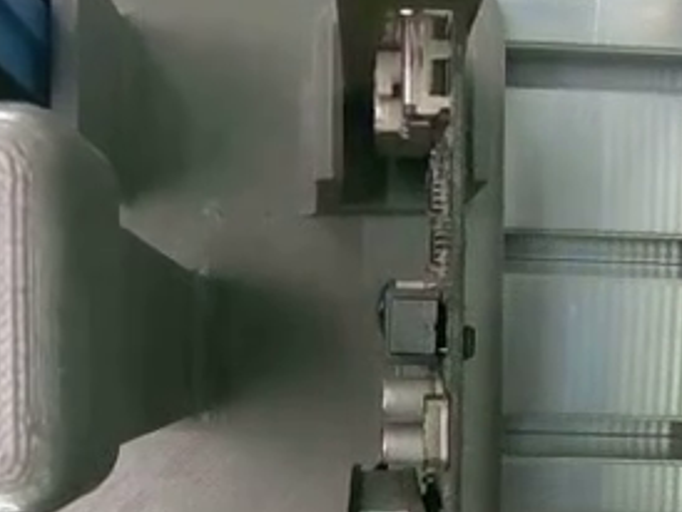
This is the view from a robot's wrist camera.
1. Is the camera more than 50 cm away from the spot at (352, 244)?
no
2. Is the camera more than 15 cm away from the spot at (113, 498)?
yes
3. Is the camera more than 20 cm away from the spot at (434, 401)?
no
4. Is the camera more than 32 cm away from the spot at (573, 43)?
no
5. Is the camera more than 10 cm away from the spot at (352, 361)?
yes
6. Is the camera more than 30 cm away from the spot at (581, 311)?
no
